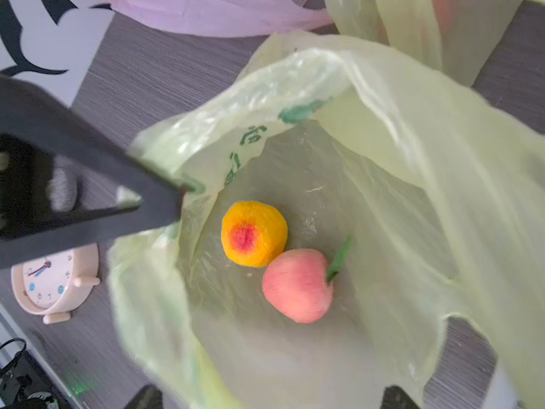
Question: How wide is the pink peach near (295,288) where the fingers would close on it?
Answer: 5.8 cm

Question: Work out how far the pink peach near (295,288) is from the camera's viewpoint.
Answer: 28.7 cm

